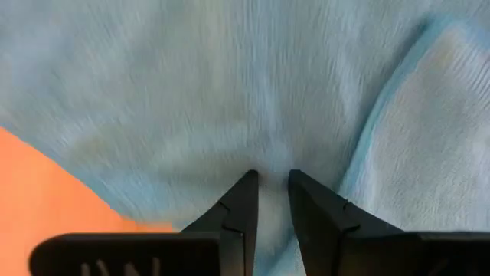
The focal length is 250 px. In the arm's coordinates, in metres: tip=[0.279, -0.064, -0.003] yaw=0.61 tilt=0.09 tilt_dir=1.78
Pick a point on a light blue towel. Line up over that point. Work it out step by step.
Light blue towel: at (272, 169)
Where the gripper would land: (269, 181)
Error right in the picture ≈ 0.001 m
Error up in the picture ≈ 0.007 m
Picture right, in the arm's axes = (cos(yaw), sin(yaw)) = (cos(0.61), sin(0.61)) = (0.820, 0.573)
Picture up, in the arm's axes = (-sin(yaw), cos(yaw)) = (-0.573, 0.820)
Move = error right × picture right + error up × picture up = 0.001 × (0.820, 0.573) + 0.007 × (-0.573, 0.820) = (-0.003, 0.006) m
New position = tip + move = (0.279, -0.064) + (-0.003, 0.006) = (0.276, -0.058) m
Length of the move = √((-0.003)² + 0.006²) = 0.007 m
Lined up already (within 0.02 m)? 0.007 < 0.02, so yes
